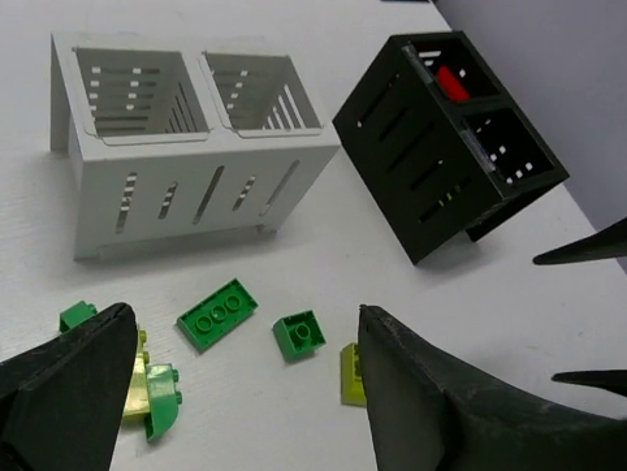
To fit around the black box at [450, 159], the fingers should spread 0.162 m.
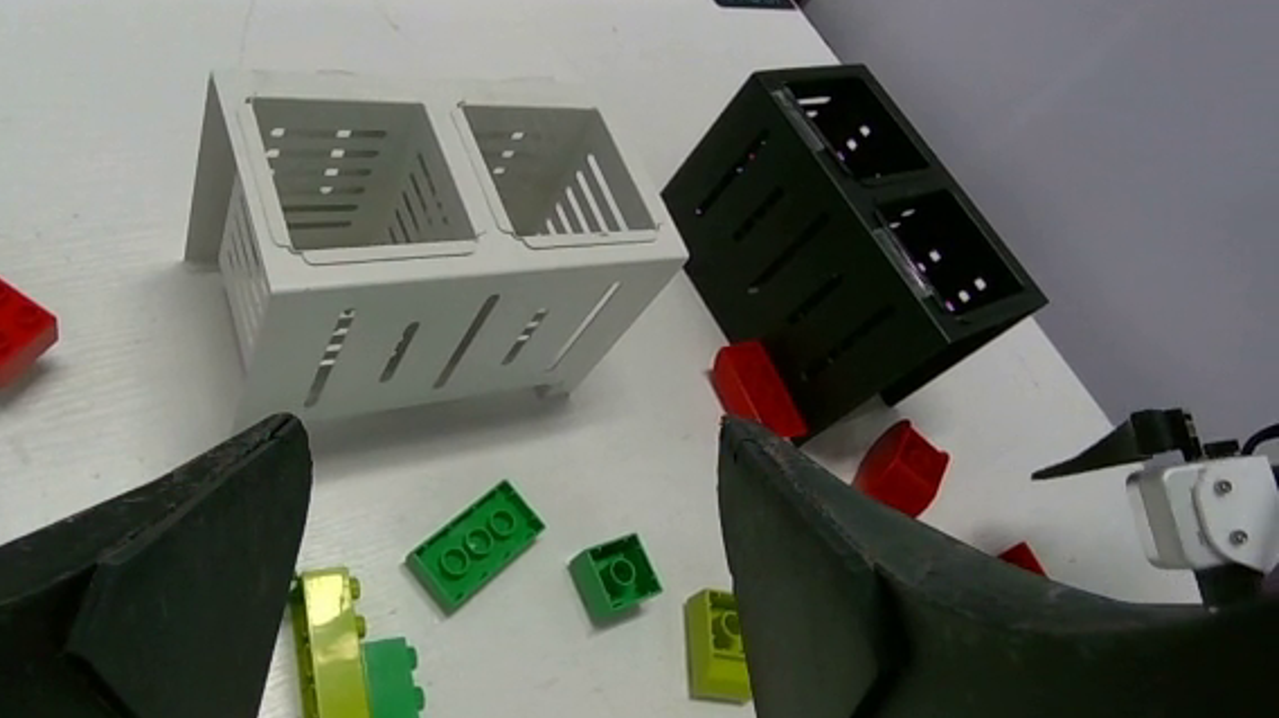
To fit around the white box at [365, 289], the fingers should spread 0.146 m.
